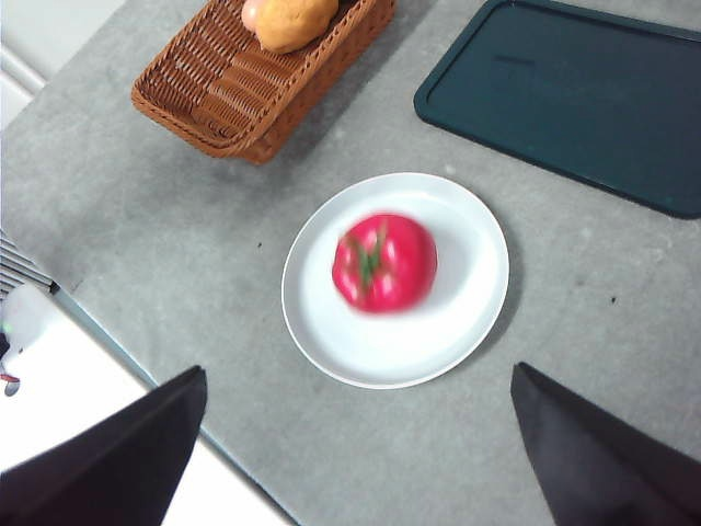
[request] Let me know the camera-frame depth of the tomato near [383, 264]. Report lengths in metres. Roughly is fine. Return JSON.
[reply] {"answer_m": 0.35}
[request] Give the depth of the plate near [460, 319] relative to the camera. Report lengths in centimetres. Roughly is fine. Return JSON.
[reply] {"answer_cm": 37}
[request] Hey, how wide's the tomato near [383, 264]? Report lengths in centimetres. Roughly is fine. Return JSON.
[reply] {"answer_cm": 8}
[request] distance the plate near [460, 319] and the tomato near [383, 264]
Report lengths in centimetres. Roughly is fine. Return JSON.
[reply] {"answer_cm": 8}
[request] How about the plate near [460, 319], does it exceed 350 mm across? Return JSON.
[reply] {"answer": false}
